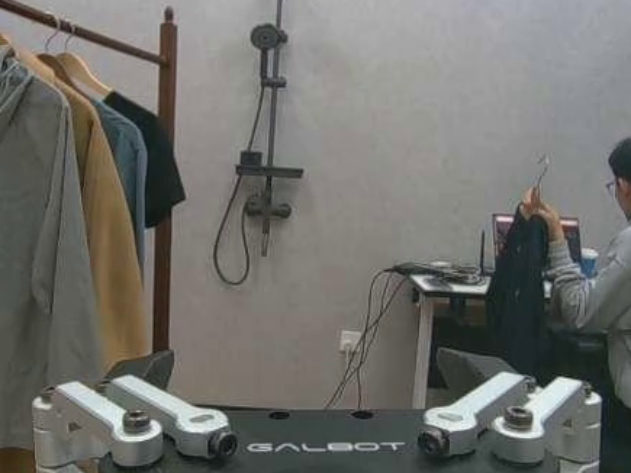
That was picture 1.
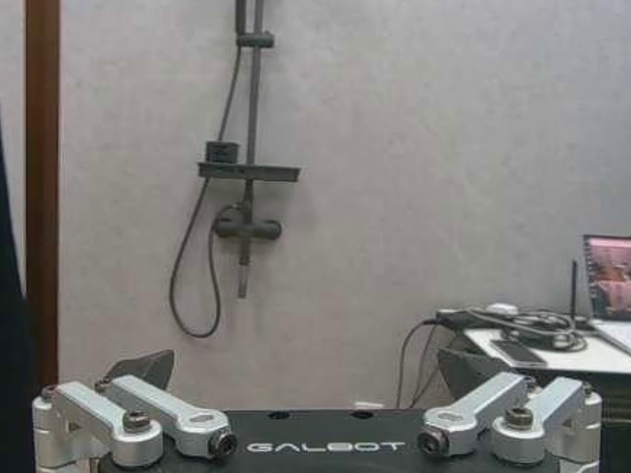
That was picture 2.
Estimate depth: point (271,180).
roughly 5.2 feet
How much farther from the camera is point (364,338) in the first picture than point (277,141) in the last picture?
2.9 feet
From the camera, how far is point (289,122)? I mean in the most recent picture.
roughly 5.5 feet
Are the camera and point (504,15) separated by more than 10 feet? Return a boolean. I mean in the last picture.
false
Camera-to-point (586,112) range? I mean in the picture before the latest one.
roughly 8.2 feet
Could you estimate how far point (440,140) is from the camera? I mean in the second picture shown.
roughly 5.6 feet
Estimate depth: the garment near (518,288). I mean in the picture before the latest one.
roughly 5.4 feet
